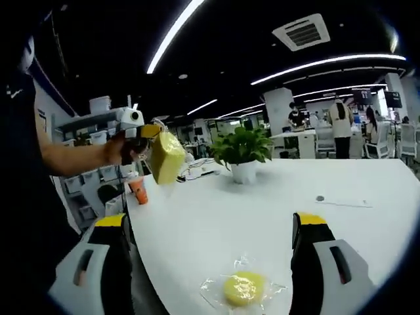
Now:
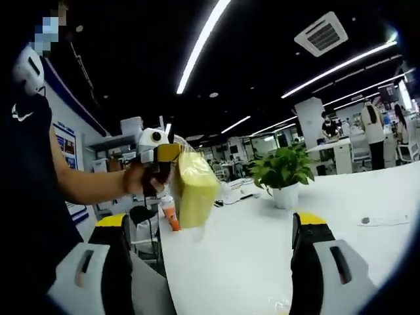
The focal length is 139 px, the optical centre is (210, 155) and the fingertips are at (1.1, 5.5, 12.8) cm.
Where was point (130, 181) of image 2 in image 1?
[111, 153]
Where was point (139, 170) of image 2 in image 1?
[120, 143]
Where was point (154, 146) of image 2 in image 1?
[135, 124]
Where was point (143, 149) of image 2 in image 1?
[126, 126]
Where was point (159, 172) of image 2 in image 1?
[139, 145]
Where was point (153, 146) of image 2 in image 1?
[134, 124]
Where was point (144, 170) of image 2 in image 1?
[123, 144]
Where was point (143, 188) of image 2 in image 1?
[121, 158]
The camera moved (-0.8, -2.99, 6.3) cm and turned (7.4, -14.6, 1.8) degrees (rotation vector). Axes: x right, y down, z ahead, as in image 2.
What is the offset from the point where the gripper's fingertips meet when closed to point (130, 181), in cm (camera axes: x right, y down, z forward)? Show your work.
In image 1: (111, 153)
Lens distortion: too large to triangulate
Depth ≈ 27.4 cm
Right of the camera ≈ -18.4 cm
Down from the camera ≈ 6.0 cm
From the fingertips = (right, down, depth) − fingertips = (-18.4, 6.0, 27.4) − (1.1, 5.5, 12.8) = (-19.5, 0.5, 14.6) cm
Between the fingers? no
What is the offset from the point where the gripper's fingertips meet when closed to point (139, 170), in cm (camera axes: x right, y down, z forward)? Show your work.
In image 1: (120, 143)
Lens distortion: too large to triangulate
Depth ≈ 27.1 cm
Right of the camera ≈ -15.5 cm
Down from the camera ≈ 3.3 cm
From the fingertips = (right, down, depth) − fingertips = (-15.5, 3.3, 27.1) − (1.1, 5.5, 12.8) = (-16.6, -2.2, 14.3) cm
Between the fingers? no
